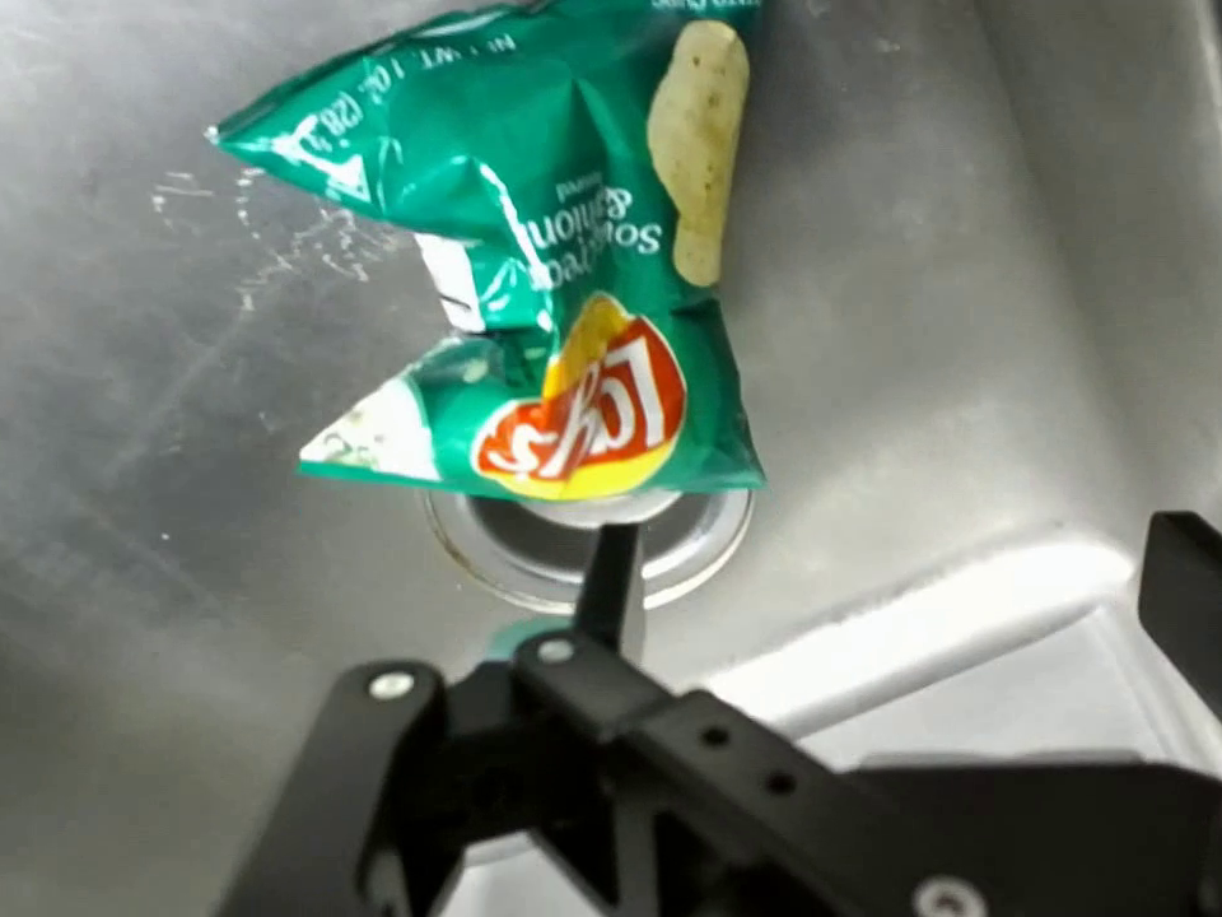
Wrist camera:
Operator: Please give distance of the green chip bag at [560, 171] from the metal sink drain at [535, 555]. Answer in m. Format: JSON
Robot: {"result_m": 0.199}
